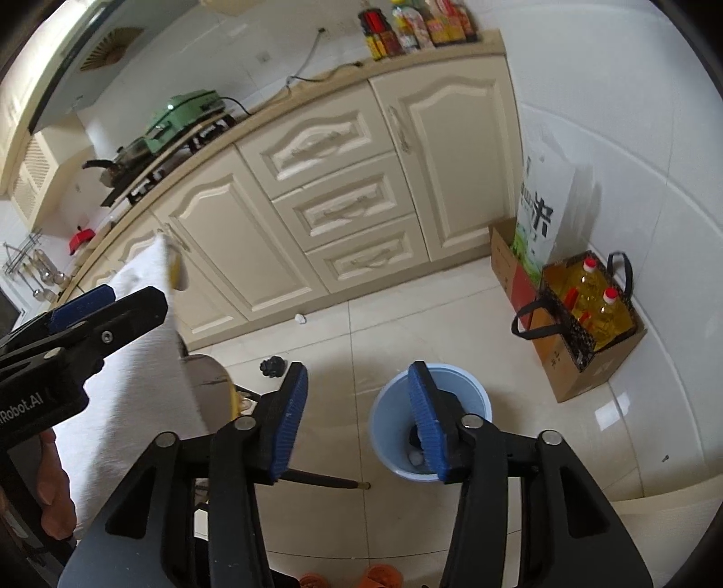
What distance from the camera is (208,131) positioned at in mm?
792

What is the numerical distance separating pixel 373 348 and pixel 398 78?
801mm

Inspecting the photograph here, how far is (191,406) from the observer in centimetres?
23.0

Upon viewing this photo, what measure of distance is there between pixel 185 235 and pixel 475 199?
950 mm

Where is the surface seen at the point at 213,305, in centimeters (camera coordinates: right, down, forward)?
(-57.9, 3.5, 104.1)

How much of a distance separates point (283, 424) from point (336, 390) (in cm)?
81.5

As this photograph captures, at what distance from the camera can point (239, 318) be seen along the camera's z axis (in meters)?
1.111

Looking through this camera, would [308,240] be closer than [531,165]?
No

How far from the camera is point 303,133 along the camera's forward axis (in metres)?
0.614

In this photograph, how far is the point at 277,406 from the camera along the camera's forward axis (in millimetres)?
89

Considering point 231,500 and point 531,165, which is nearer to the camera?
point 231,500

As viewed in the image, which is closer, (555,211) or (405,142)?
(555,211)

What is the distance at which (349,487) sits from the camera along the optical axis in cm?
55.1

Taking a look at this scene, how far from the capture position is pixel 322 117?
58.7cm

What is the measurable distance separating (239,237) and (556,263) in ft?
2.966

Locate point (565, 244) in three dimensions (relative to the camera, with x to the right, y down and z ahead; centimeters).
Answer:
(48.0, -12.2, 49.4)

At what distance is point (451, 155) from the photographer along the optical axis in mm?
672

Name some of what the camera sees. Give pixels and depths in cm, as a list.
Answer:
- white scrap (300, 319): 109.9 cm
